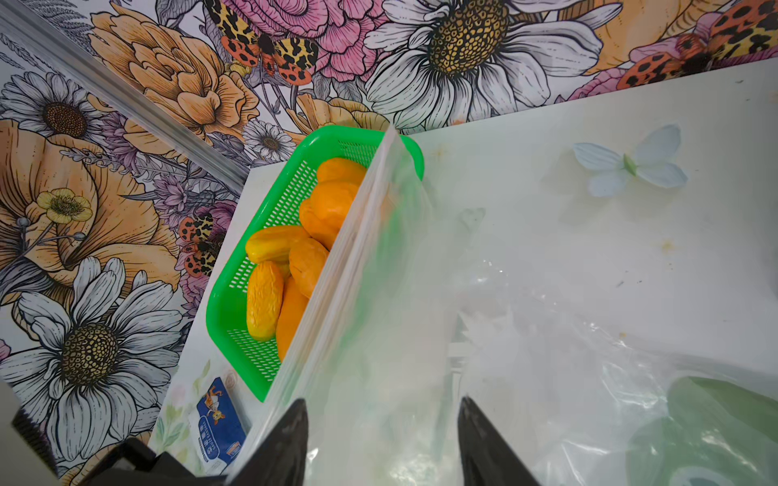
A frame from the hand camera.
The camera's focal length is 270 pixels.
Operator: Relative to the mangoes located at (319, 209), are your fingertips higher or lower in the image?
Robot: The fingertips are lower in the image.
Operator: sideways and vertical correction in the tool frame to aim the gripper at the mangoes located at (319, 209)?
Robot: Aligning the claw with the mangoes located at (319, 209) in the gripper frame takes 94 mm to the left and 34 mm down.
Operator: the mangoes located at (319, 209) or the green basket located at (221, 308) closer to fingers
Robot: The mangoes are nearer.
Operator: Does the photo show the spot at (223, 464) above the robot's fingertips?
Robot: No.
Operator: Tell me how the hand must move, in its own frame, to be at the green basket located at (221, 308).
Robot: Shift 264 mm to the left, 183 mm down and 294 mm forward.
